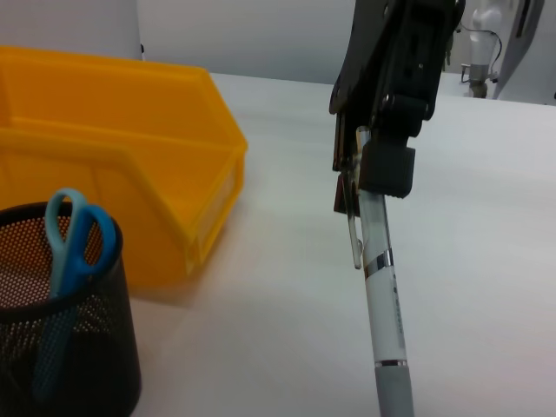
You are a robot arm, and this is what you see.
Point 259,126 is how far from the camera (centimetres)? I'd say 61.4 cm.
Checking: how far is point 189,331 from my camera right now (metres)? Estimated at 0.348 m.
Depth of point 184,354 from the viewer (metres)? Its depth is about 0.332 m.
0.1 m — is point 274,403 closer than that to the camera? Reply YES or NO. NO
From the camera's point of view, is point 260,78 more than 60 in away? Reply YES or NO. NO
